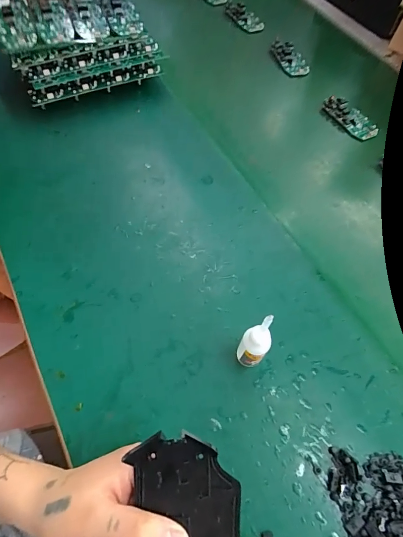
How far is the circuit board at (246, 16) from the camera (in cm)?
65.8
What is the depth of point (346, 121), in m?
0.513
